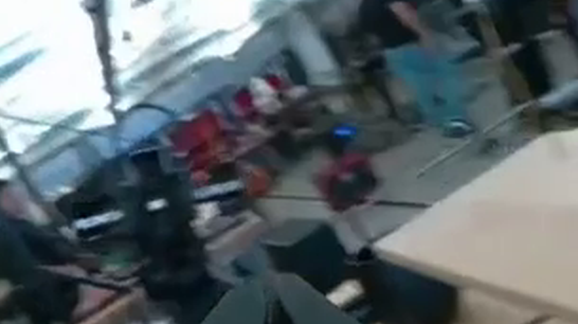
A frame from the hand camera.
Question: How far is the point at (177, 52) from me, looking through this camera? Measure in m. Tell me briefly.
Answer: Around 3.90 m.

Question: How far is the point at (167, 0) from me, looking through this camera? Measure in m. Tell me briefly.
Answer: Around 3.88 m.

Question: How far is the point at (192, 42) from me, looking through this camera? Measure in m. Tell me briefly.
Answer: Around 3.92 m.

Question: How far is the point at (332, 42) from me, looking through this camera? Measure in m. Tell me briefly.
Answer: Around 4.03 m.

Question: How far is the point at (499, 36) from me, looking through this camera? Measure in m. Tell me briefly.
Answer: Around 2.85 m.

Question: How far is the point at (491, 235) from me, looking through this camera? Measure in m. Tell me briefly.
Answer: Around 0.43 m.

